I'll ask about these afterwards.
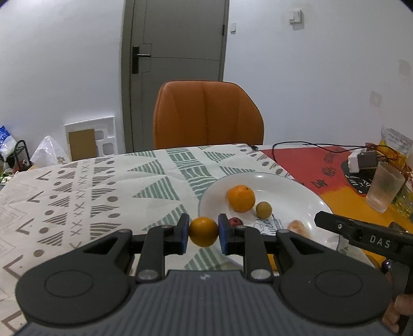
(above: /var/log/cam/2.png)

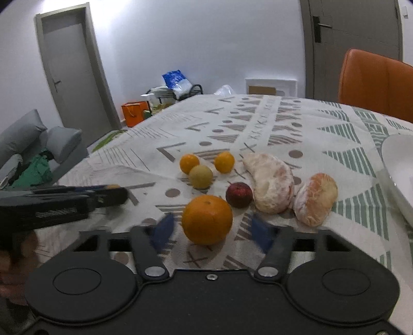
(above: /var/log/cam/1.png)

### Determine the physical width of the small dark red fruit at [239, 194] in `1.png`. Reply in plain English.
0.026 meters

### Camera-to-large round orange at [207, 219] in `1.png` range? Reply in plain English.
Its depth is about 0.137 meters.

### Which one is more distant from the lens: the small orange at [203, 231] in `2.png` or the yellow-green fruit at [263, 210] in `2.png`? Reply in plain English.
It's the yellow-green fruit.

